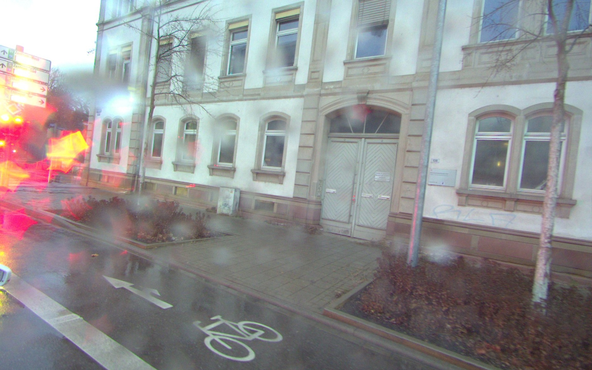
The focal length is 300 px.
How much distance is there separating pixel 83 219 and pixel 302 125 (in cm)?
692

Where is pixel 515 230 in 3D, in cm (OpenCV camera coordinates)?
(522, 86, 729)

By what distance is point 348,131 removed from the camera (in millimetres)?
10167

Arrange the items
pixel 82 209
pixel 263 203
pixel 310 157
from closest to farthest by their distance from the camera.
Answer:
pixel 82 209 → pixel 310 157 → pixel 263 203

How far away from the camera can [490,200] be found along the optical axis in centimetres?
760

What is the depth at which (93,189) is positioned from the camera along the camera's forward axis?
16.9 meters

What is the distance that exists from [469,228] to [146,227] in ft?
26.7

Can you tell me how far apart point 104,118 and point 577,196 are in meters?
20.6

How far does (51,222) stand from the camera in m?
7.74

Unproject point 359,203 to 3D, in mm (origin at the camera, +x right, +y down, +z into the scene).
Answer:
(1999, 310, 9873)

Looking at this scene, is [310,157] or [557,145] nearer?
[557,145]

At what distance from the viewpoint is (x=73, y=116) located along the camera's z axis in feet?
49.6

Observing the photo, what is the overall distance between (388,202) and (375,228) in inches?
35.5

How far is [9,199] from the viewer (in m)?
9.52

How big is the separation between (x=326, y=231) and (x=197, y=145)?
22.9 ft

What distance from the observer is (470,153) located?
7.88 metres

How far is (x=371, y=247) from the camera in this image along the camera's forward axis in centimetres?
851

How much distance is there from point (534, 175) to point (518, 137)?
0.97 metres

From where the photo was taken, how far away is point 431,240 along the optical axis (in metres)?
8.22

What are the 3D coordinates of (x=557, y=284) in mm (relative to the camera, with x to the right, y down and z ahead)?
(3664, 1237, 4294)

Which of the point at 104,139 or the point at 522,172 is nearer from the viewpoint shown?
the point at 522,172

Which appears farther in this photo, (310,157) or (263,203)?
(263,203)

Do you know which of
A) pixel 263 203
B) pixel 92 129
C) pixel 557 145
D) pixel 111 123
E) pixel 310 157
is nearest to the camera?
pixel 557 145
